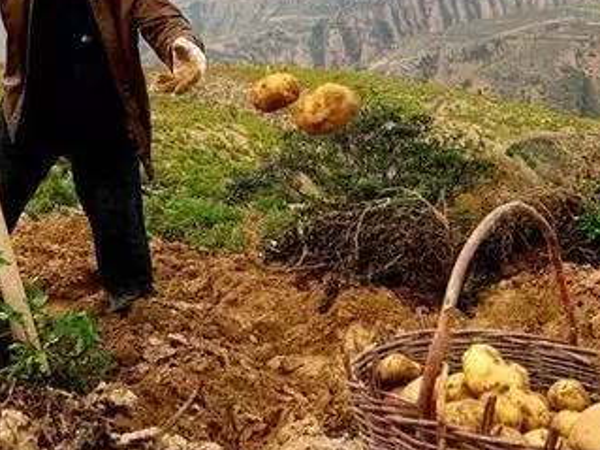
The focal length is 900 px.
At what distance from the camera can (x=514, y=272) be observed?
5.11m

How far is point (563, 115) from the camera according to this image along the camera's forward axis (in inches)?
1067

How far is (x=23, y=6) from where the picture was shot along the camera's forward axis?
12.1ft

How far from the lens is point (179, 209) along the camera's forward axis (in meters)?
7.02

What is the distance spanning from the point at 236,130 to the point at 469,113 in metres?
8.75

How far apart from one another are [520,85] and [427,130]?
198 feet

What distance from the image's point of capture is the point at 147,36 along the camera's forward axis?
3.72 metres

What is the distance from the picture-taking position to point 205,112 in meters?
17.5

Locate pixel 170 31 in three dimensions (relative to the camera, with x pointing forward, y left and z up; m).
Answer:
(3.68, 0.53, 0.80)

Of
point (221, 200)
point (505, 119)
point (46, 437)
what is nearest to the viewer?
point (46, 437)

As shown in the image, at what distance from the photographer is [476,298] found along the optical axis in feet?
16.6

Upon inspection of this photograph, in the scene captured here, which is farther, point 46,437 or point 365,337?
point 365,337

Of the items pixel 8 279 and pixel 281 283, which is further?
pixel 281 283

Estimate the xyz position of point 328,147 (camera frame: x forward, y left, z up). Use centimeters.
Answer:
(645, -21, 56)

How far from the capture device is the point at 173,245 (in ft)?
19.8

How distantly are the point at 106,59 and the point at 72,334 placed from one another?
3.77 ft

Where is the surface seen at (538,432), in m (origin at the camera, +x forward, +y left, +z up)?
(2.50, -0.66, -0.57)

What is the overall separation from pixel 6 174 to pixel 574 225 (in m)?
3.29

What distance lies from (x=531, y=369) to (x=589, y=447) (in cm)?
78

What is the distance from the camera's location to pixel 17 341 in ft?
11.0

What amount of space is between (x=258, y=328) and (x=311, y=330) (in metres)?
0.26

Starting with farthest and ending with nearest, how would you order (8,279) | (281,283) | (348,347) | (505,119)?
1. (505,119)
2. (281,283)
3. (348,347)
4. (8,279)

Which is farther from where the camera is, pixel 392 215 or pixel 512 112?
pixel 512 112
